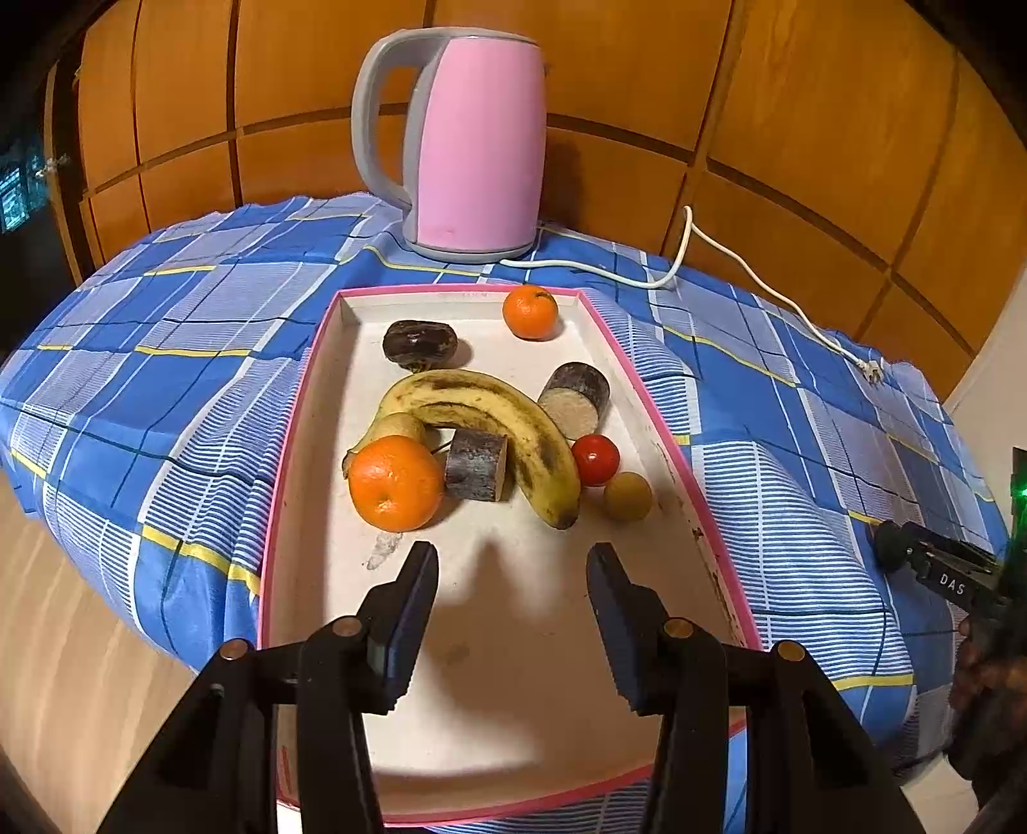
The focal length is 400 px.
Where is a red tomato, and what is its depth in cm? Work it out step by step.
Location: (597, 459)
Edge pixels: (590, 434), (604, 482)
Span in the image = √((604 - 590)² + (482 - 434)²) = 50 px
Physical span ≈ 2.5 cm
Depth = focal length · physical span / span in the image = 400 · 2.5 / 50 = 20.0 cm
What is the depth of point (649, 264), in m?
0.435
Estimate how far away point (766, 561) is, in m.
0.184
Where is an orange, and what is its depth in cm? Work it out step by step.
Location: (393, 476)
Edge pixels: (395, 435), (395, 532)
Span in the image = 532 - 435 = 97 px
Physical span ≈ 4.0 cm
Depth = focal length · physical span / span in the image = 400 · 4.0 / 97 = 16.5 cm
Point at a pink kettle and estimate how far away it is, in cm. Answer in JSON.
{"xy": [468, 195], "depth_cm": 30.4}
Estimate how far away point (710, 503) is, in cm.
20.8
